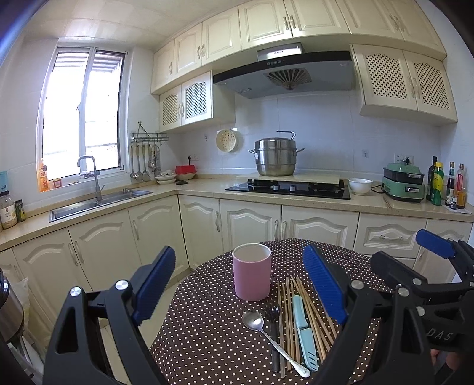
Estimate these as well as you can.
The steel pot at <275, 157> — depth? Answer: 1053 mm
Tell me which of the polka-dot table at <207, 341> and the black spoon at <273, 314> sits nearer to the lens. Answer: the polka-dot table
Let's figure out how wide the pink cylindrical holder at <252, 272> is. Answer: 76 mm
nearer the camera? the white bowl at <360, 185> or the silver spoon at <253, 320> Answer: the silver spoon
